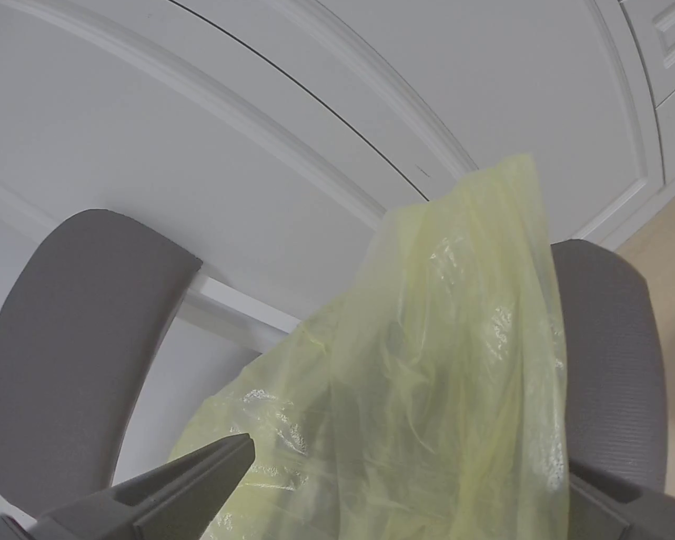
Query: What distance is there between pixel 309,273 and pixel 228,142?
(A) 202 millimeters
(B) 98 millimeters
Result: (A) 202 millimeters
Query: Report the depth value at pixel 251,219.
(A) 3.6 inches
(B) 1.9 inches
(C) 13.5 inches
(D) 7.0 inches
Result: (C) 13.5 inches
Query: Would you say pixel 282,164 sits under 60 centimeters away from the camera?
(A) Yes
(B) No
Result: (A) Yes
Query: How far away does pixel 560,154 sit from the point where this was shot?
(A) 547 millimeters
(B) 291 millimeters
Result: (B) 291 millimeters
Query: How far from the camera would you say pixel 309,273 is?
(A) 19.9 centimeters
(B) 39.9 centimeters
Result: (B) 39.9 centimeters
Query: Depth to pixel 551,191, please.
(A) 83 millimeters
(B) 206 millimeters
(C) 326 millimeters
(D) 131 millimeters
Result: (C) 326 millimeters
